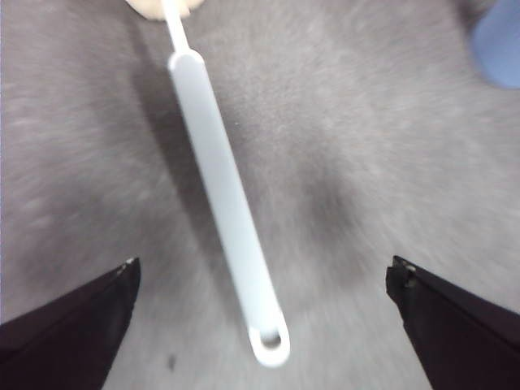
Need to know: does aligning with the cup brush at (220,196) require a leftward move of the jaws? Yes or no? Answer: Yes
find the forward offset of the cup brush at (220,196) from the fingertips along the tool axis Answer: About 67 millimetres.
